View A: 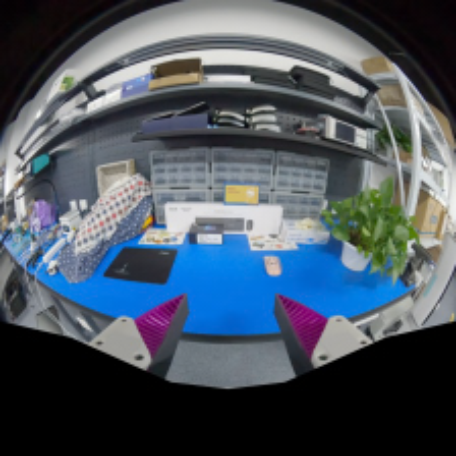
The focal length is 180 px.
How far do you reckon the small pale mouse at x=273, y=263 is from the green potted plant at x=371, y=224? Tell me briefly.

Around 387 mm, point to point.

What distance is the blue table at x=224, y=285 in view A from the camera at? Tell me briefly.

The depth is 526 mm.

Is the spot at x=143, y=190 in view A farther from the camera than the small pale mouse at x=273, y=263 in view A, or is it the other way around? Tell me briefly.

Probably the spot at x=143, y=190 in view A.

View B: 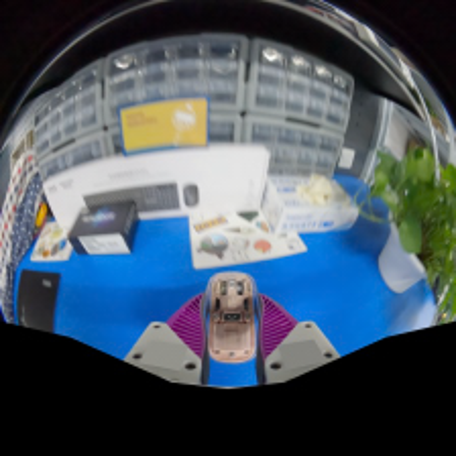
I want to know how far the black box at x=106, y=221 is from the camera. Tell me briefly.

273 mm from the camera.

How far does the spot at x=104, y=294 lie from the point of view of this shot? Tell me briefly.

Maybe 223 mm.

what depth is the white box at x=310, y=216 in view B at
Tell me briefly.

Approximately 324 mm.

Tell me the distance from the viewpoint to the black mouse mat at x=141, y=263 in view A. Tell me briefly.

Maybe 604 mm.

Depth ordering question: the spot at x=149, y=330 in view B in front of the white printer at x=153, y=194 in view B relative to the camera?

Yes.

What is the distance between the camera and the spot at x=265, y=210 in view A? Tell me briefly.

It's 785 mm away.

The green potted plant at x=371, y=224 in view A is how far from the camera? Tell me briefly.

The green potted plant at x=371, y=224 in view A sits about 466 mm away.

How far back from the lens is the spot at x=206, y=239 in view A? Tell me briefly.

I'd estimate 741 mm.

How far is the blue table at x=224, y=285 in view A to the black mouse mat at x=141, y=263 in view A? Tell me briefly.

Estimated: 328 mm.

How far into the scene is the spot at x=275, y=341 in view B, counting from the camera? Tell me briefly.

Maybe 86 mm.

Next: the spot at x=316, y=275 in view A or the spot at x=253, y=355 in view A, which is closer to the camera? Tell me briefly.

The spot at x=316, y=275 in view A, by the look of it.

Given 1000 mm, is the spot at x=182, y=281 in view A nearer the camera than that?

Yes.

